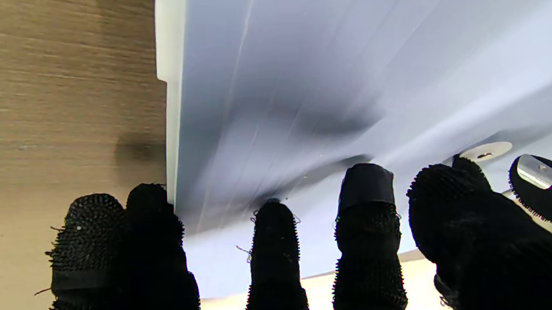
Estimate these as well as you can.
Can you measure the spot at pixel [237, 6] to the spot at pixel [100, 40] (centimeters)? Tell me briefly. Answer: Straight-line distance, the spot at pixel [237, 6] to the spot at pixel [100, 40]: 3.6 cm.
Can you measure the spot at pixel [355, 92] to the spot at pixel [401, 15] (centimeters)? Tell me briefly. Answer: Straight-line distance, the spot at pixel [355, 92] to the spot at pixel [401, 15]: 2.4 cm.
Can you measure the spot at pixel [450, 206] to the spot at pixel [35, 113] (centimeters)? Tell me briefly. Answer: Straight-line distance, the spot at pixel [450, 206] to the spot at pixel [35, 113]: 11.2 cm.
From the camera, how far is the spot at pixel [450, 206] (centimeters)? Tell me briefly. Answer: The spot at pixel [450, 206] appears at a camera distance of 7.5 cm.
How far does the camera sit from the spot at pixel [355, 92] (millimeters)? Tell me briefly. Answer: Seen from the camera, the spot at pixel [355, 92] lies at a depth of 103 mm.
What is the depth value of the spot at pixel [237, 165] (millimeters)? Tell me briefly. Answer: Seen from the camera, the spot at pixel [237, 165] lies at a depth of 118 mm.
